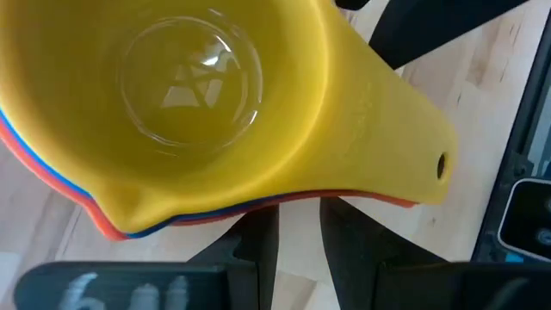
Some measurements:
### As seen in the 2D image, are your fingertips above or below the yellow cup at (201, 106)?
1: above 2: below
2

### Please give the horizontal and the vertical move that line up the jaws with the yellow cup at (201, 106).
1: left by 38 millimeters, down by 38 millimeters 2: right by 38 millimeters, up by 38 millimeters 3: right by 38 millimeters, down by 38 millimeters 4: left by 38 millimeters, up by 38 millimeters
4

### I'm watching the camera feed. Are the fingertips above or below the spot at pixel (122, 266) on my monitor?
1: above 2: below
1

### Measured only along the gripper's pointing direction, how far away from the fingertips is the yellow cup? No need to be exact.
8 millimeters.

